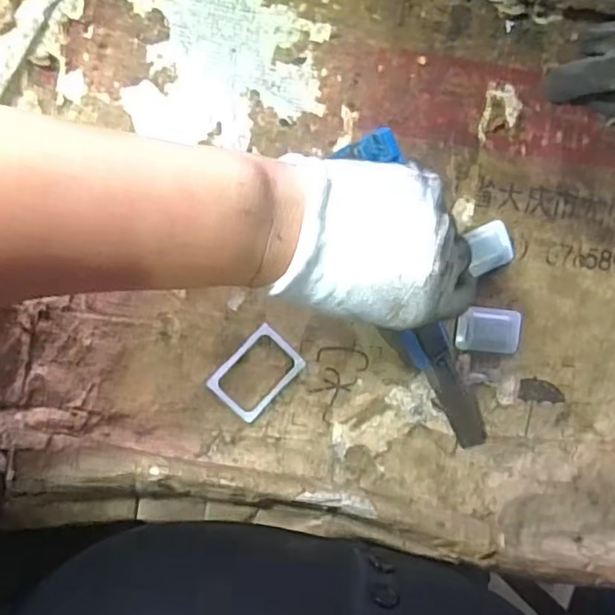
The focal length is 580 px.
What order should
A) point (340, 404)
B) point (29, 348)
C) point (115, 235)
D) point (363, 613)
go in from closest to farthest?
point (115, 235)
point (363, 613)
point (29, 348)
point (340, 404)

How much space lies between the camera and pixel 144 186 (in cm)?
19.7

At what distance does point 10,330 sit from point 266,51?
0.204 metres

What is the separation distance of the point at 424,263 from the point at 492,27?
182 mm

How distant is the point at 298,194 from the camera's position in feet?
0.770

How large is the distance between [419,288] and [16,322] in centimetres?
20.7

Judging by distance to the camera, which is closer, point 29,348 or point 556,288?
point 29,348

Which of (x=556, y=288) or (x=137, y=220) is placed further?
(x=556, y=288)

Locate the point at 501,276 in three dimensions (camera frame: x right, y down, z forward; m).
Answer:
(0.117, -0.019, 0.349)

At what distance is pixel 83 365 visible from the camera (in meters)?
0.312

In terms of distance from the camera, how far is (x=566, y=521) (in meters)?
0.353

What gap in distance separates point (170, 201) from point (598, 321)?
277 mm

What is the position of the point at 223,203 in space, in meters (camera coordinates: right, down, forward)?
(-0.031, -0.038, 0.213)

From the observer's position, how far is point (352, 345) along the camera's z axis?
33.9cm

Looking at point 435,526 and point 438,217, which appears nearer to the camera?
point 438,217

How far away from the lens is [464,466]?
0.354 metres

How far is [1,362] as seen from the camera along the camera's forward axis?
29.6 centimetres

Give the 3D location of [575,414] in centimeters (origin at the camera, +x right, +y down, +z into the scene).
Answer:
(16.7, 6.7, 36.1)

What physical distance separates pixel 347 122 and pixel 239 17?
82 millimetres

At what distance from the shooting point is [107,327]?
1.023ft

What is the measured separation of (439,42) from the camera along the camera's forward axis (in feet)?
1.101

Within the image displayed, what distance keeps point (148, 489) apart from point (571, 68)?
324mm

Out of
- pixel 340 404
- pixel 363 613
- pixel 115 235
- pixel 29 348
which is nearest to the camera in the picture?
pixel 115 235
